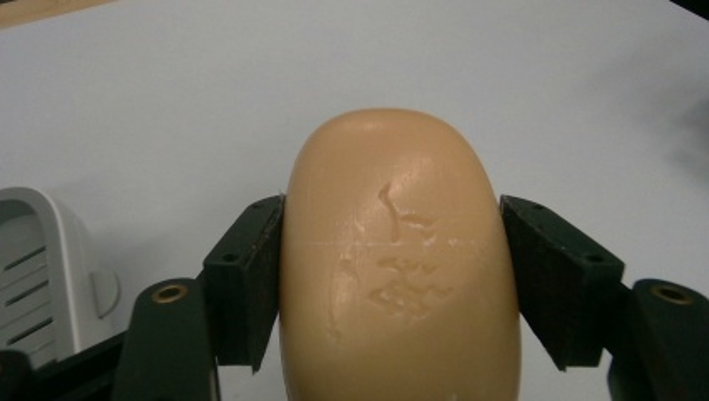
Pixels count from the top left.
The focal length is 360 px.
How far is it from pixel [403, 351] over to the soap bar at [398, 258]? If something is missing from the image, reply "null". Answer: 1.8 cm
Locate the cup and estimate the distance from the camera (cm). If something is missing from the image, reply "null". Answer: null
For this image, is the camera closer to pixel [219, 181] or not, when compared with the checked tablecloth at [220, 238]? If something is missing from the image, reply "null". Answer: null
